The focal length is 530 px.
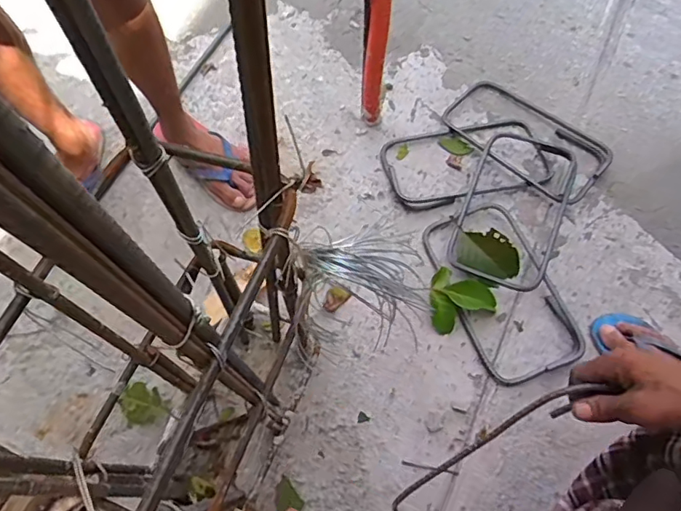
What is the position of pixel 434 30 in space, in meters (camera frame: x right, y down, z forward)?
(0.207, -0.492, 1.152)

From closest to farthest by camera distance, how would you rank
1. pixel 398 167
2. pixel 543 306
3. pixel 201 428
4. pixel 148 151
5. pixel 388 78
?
pixel 148 151, pixel 201 428, pixel 543 306, pixel 398 167, pixel 388 78

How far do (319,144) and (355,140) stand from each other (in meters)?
0.070

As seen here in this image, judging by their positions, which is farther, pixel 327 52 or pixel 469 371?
pixel 327 52

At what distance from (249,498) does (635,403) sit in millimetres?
504

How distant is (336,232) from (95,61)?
631 millimetres

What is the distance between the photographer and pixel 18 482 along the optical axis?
0.377 m

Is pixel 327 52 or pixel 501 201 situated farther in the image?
pixel 327 52

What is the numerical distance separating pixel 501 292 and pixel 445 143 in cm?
31.3

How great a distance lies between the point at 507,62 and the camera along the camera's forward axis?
1095 mm

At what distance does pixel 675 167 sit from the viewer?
3.273ft

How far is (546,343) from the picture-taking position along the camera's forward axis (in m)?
0.839

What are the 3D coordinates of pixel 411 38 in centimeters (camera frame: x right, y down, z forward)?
(15.4, -47.1, 114.5)

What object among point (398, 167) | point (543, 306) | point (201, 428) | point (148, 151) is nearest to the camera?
point (148, 151)

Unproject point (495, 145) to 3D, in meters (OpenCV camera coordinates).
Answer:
(0.293, -0.209, 0.997)

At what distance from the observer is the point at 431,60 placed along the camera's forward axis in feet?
3.614

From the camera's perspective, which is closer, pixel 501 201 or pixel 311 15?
pixel 501 201

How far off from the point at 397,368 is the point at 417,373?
0.107ft

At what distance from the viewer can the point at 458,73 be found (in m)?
1.083

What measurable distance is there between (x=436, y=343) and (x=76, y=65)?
915 millimetres

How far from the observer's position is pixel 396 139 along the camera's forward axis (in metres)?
1.001

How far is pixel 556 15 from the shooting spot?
1.165m

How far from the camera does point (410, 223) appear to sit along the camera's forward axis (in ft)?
3.046
